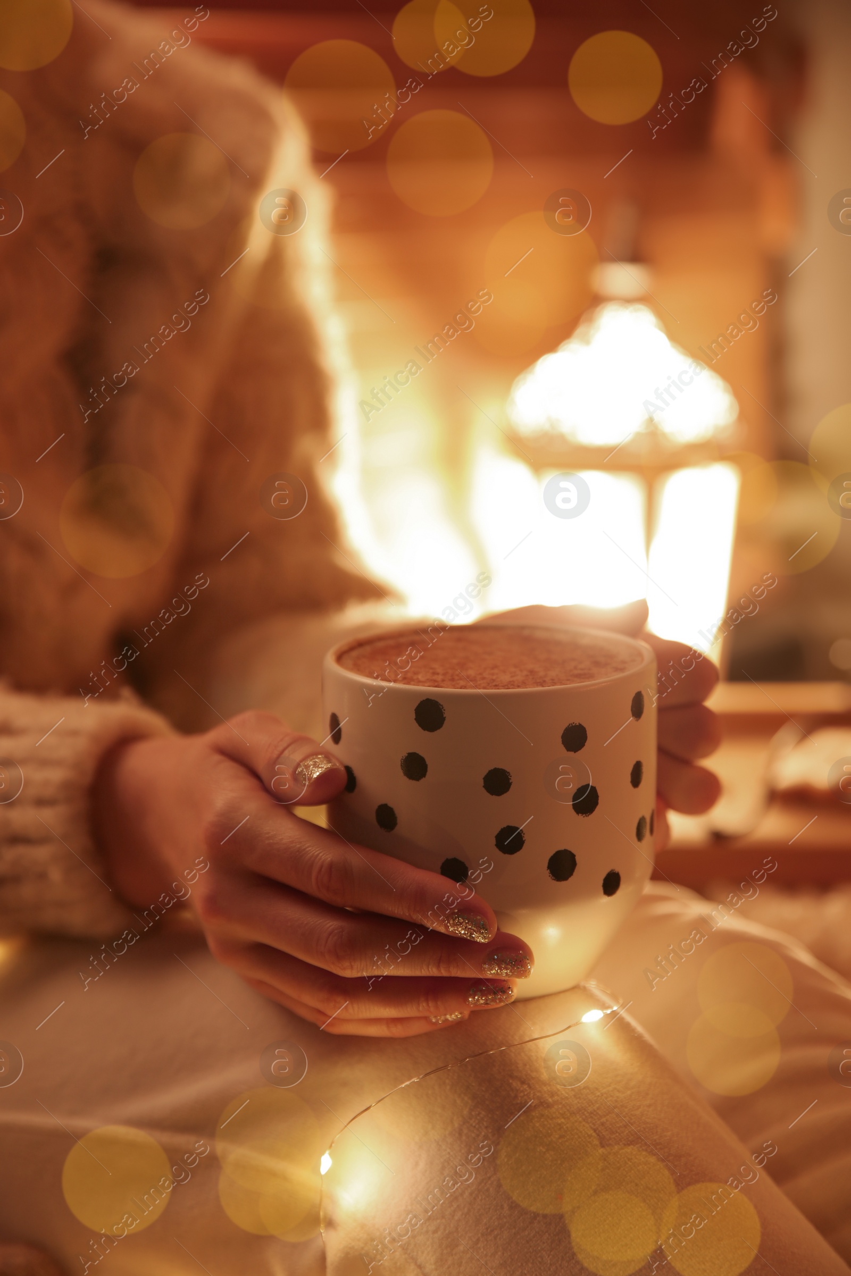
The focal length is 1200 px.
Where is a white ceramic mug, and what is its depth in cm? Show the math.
Location: (509, 795)
Opposite edges: (323, 690), (650, 872)
Apparent span = sqrt((650 - 323)^2 + (872 - 690)^2) = 374 px
Physical span: about 10.8 cm
Distance = focal length * physical span / apparent span = 1200 * 10.8 / 374 = 34.7 cm
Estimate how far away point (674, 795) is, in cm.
47.8
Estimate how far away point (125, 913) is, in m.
0.468
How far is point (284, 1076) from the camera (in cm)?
38.7
